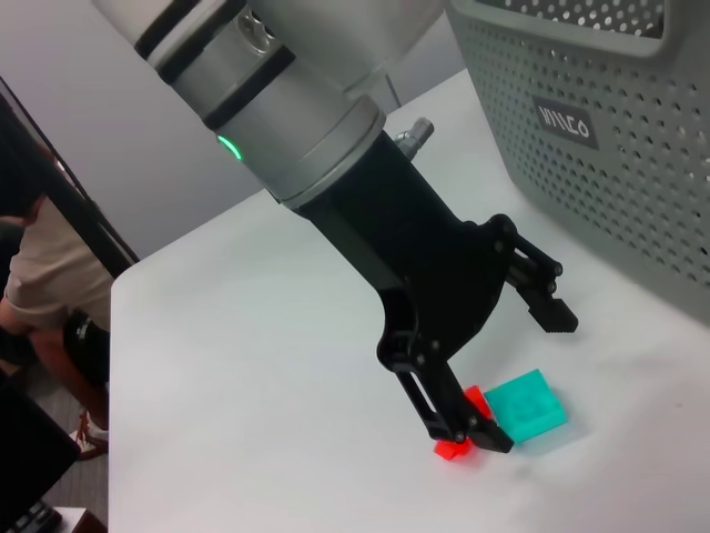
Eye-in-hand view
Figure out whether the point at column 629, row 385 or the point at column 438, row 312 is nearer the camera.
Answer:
That's the point at column 438, row 312.
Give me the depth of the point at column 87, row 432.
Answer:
Around 177.7 centimeters.
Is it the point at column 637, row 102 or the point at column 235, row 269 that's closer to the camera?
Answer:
It looks like the point at column 637, row 102 is nearer.
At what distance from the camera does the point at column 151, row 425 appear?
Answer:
About 48.9 centimeters from the camera.
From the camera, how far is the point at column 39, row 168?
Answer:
109.5 centimeters or so.
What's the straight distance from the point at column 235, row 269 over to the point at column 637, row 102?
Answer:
Roughly 41.5 centimeters.
